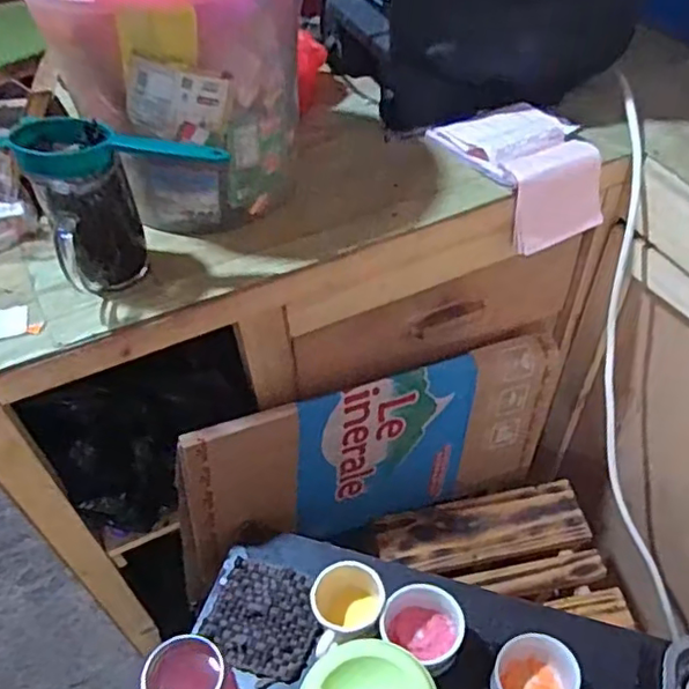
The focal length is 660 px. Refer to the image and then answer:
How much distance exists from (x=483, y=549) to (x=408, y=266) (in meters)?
0.415

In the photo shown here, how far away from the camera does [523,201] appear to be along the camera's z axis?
2.496ft

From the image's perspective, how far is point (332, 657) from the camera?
1.638 feet

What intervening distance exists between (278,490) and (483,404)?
309 mm

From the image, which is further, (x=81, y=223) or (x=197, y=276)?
(x=197, y=276)

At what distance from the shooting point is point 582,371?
100.4 centimetres

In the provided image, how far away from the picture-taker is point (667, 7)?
92.1 cm

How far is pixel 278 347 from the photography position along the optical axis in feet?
2.482

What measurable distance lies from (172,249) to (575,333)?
584 mm

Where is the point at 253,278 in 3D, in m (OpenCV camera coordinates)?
(-0.091, -0.060, 0.700)

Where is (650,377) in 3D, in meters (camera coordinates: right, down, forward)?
(0.415, 0.051, 0.896)

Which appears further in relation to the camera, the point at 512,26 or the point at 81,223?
the point at 512,26

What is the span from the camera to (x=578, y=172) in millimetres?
765

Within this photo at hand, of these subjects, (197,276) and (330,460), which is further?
(330,460)

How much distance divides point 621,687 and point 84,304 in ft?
2.233

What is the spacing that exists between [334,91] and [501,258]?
368 mm

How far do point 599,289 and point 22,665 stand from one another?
4.769ft

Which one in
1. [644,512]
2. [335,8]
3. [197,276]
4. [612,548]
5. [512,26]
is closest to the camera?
[197,276]

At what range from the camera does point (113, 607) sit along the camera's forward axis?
2.976 feet

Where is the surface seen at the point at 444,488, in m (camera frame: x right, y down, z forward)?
(0.152, 0.222, 0.973)

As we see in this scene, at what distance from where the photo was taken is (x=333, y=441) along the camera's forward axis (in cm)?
81.3

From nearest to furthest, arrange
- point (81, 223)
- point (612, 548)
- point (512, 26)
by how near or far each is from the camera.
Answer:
point (81, 223)
point (512, 26)
point (612, 548)

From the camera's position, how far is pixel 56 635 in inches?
58.01
